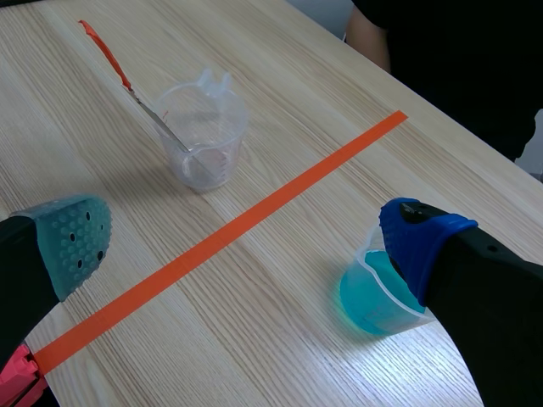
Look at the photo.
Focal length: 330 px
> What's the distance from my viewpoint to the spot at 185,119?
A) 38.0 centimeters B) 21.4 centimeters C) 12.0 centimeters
A
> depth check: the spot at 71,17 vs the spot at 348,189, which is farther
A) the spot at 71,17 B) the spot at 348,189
A
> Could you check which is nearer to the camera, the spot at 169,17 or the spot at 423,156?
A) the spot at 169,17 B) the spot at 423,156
B
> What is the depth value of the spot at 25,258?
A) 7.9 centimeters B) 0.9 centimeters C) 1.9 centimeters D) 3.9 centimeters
A
